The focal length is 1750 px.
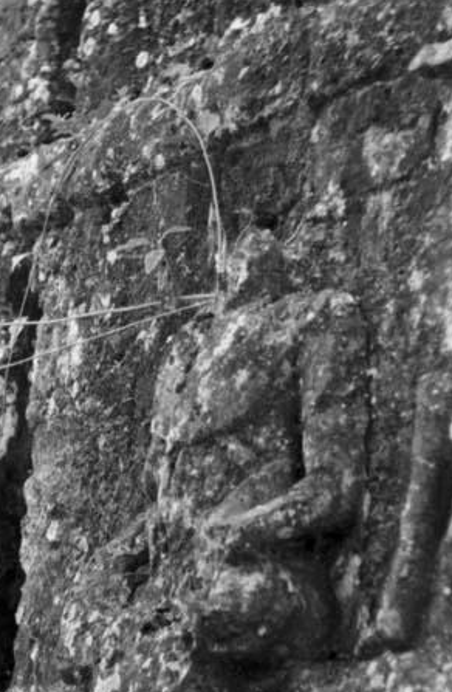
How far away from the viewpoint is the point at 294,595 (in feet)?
10.3

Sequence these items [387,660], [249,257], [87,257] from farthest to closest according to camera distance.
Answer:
[87,257]
[249,257]
[387,660]

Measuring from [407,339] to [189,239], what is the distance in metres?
0.81

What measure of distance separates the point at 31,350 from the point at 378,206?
127 centimetres

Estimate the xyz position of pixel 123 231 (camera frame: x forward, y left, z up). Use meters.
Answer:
(4.09, 0.24, 0.27)

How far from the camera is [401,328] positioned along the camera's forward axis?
3249 mm

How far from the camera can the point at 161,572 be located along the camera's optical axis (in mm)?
3404

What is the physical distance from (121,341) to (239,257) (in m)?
0.53

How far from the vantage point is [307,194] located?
360 centimetres

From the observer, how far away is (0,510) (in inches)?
170

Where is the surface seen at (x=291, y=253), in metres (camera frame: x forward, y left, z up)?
(3.54, -0.13, 0.19)

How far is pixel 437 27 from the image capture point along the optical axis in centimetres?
338

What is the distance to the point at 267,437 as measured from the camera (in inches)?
130

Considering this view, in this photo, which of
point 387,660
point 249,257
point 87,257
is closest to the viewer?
point 387,660

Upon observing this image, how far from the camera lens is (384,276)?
3334 mm

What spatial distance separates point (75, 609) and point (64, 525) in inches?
13.0

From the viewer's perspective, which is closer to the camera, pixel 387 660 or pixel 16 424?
pixel 387 660

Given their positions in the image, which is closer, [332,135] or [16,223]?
[332,135]

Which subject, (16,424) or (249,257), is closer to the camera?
(249,257)

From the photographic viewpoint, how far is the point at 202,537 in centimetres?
322

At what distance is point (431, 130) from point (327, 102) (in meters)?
0.32

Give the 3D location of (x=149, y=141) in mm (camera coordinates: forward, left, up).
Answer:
(4036, 176, 470)

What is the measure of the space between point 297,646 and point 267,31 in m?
1.40
